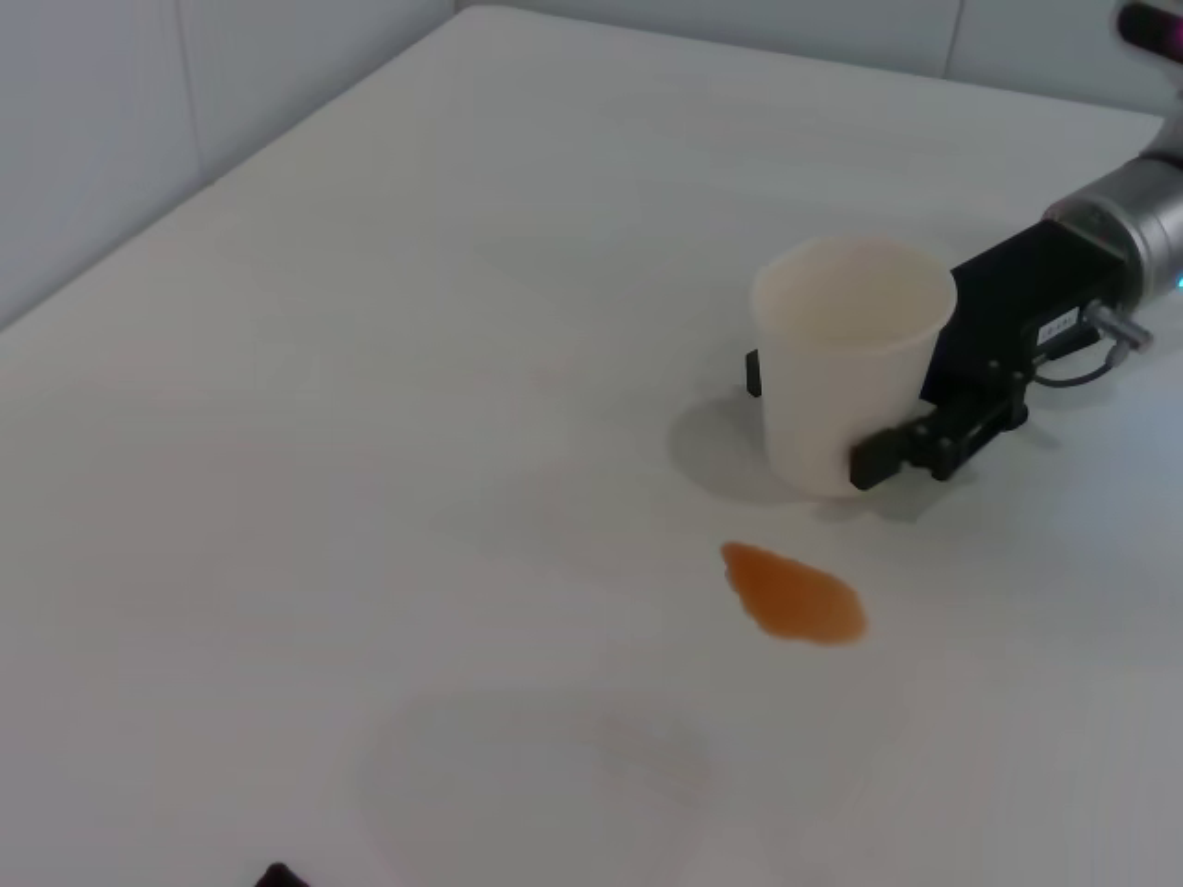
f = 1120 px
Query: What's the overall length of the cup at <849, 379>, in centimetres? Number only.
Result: 9.7
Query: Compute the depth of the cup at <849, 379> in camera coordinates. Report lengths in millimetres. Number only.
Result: 384
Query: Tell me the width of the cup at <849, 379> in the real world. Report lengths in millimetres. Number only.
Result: 62
